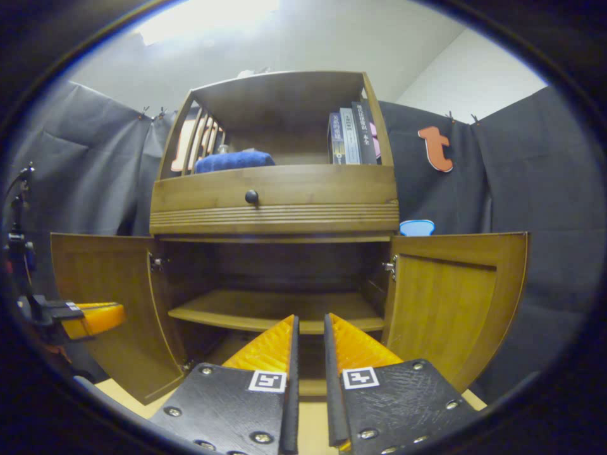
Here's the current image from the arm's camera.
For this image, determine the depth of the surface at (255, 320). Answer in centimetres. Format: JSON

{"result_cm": 42.1}

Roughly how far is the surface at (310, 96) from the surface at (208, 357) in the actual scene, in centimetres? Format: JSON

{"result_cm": 109.0}

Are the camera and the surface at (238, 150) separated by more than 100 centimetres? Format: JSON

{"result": false}

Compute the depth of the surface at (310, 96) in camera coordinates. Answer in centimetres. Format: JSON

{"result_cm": 55.9}

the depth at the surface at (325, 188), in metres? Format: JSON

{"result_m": 0.361}

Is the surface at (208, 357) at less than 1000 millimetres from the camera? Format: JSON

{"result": true}

